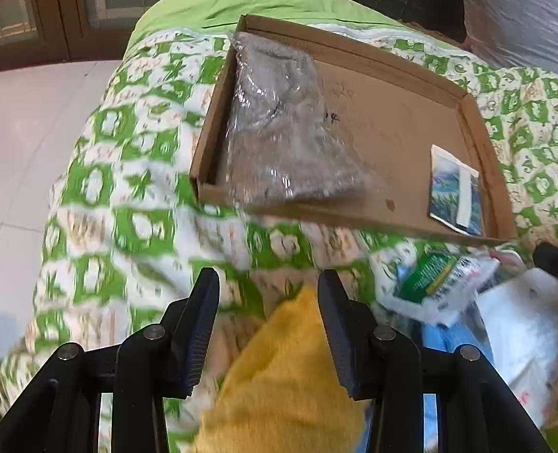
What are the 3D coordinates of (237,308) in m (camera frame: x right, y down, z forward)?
(-0.024, 0.048, 0.169)

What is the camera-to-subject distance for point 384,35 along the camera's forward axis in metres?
0.315

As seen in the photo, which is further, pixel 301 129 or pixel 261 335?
pixel 301 129

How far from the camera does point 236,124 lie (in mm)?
195

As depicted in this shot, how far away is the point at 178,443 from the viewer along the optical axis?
0.121m

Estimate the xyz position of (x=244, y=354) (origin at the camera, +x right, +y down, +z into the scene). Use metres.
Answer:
(-0.018, 0.071, 0.152)

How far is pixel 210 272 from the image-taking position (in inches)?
4.35

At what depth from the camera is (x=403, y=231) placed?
0.702ft

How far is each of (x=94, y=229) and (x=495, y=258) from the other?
0.289 meters

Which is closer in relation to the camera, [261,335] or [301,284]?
[261,335]

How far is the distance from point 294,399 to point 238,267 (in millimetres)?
89

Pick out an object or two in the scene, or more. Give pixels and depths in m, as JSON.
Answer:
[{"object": "green-and-white patterned quilt", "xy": [117, 191], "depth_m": 0.185}, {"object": "green-and-white crinkled plastic pouch", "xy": [439, 283], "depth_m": 0.191}, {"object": "shallow brown cardboard tray", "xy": [396, 119], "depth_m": 0.281}, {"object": "white strip", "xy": [465, 197], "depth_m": 0.249}]

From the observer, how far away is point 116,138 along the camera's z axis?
0.691 feet

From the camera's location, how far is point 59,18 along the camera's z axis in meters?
0.692

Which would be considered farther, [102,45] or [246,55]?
[102,45]

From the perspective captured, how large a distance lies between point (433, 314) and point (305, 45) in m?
0.278

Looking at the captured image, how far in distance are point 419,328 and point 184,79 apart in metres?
0.286

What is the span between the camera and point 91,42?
0.835 m
